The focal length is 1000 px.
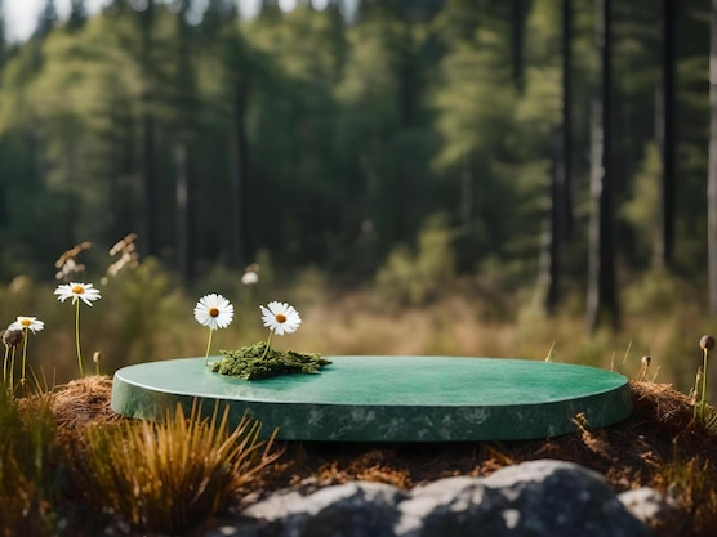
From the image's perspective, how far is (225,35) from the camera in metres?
27.7

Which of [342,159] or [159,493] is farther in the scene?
[342,159]

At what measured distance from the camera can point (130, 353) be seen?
12.3 metres

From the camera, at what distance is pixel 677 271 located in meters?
19.1

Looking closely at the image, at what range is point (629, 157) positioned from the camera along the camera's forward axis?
2777 centimetres

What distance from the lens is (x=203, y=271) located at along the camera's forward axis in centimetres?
3214

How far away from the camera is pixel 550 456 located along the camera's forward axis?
4592 millimetres

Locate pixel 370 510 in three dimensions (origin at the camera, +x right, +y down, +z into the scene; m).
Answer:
(0.05, 0.95, 3.92)

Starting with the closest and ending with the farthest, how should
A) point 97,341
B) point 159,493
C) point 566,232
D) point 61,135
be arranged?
point 159,493, point 97,341, point 566,232, point 61,135

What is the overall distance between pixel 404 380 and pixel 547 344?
8.55 meters

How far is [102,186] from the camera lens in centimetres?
3146

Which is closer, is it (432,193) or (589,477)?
(589,477)

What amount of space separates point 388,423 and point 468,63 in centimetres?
2159

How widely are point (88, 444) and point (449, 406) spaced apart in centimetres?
167

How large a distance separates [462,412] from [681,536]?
1041mm

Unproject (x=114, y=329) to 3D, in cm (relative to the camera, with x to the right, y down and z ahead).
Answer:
(-306, 76, 1256)

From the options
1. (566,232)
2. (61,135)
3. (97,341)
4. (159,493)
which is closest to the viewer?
(159,493)

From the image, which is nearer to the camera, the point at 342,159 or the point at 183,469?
the point at 183,469

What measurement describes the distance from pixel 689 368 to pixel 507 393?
292 inches

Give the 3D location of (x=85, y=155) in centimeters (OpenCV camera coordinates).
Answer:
(-847, -352, 3117)

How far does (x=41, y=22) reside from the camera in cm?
5461

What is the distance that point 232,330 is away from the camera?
12566 millimetres

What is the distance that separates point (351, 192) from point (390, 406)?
31369 millimetres
